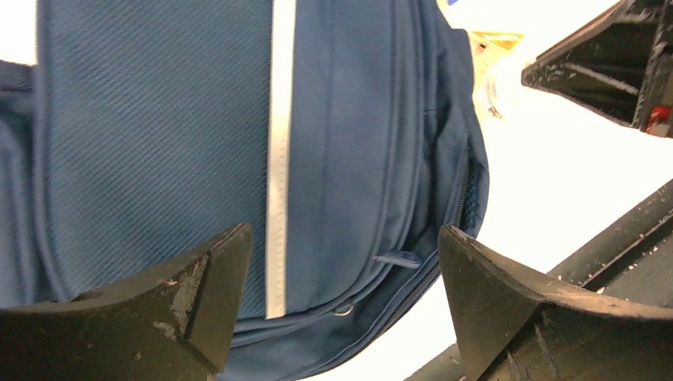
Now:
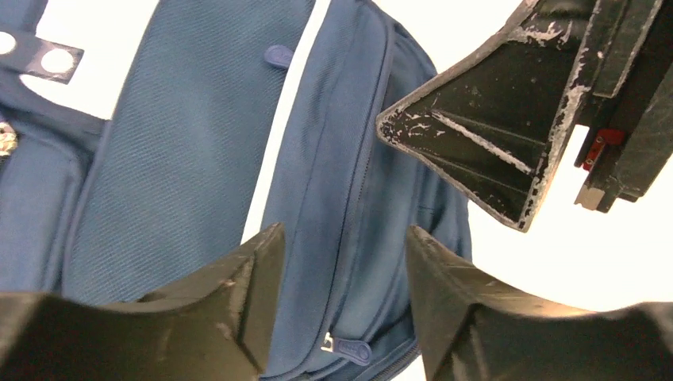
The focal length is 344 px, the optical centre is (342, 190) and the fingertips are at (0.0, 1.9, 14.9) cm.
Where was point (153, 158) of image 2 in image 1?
[121, 104]
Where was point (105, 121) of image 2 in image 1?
[31, 68]
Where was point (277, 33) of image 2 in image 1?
out of view
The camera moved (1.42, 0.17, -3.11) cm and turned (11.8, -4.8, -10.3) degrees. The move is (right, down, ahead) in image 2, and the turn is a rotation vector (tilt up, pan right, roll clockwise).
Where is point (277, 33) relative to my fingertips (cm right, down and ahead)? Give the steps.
In image 1: out of view, so can't triangulate
Depth ~ 21.5 cm
Right of the camera = (x - centre x) * depth / focal length = (277 - 342) * 21.5 / 344 = -4.1 cm
Down from the camera = (y - centre y) * depth / focal length = (33 - 190) * 21.5 / 344 = -9.8 cm
Offset = (right, down, depth) - fingertips = (-4.1, -9.8, 21.5) - (0.0, 1.9, 14.9) = (-4.1, -11.7, 6.6) cm
If I closed now, would that point be between the fingertips? no
